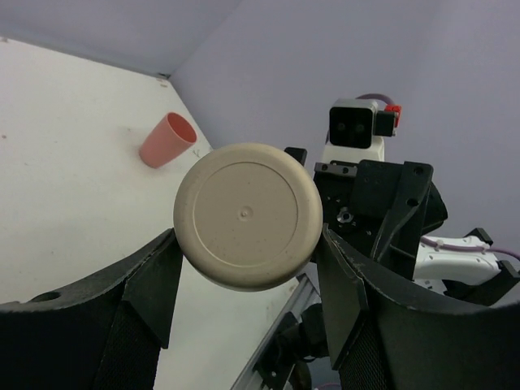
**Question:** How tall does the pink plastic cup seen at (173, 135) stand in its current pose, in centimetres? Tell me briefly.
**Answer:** I'd say 10.3 cm.

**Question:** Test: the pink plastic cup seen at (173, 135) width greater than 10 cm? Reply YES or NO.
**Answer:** NO

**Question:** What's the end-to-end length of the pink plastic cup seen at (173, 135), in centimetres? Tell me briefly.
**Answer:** It's about 12.0 cm long.

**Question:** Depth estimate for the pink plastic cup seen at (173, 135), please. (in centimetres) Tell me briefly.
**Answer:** Around 59.5 cm.

